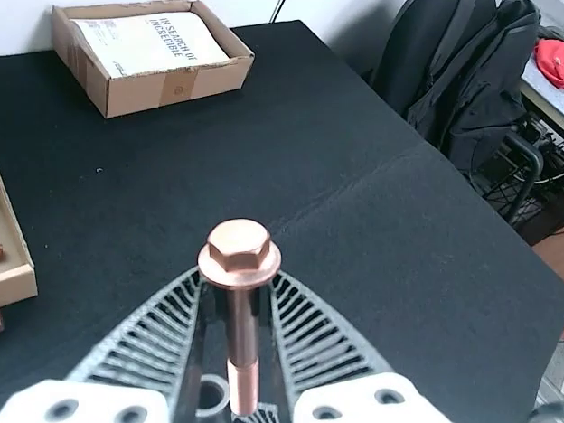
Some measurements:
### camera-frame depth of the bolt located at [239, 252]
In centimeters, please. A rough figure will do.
11 cm

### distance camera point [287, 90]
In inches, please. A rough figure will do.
21 in

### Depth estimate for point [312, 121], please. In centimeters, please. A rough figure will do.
52 cm

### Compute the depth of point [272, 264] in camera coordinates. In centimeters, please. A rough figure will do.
11 cm

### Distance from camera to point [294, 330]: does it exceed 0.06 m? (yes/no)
yes

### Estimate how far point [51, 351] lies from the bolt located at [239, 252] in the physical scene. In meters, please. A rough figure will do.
0.22 m

